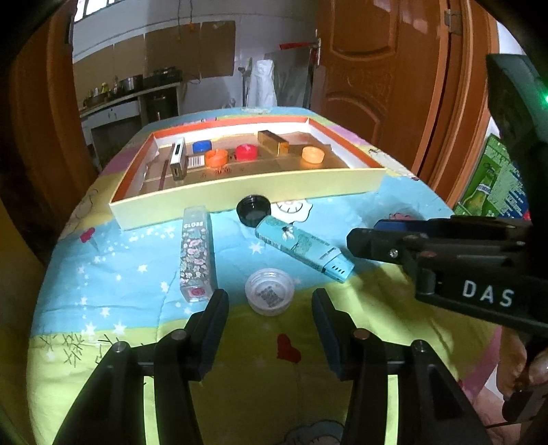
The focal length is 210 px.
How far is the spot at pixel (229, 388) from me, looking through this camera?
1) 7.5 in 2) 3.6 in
2
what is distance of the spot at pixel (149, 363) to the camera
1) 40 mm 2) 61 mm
2
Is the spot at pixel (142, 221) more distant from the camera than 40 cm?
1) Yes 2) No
2
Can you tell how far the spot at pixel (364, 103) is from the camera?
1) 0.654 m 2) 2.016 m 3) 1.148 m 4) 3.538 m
1
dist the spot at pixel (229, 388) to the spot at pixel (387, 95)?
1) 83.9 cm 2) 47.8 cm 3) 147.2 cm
1
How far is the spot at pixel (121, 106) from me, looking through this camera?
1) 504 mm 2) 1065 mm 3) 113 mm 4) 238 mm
2
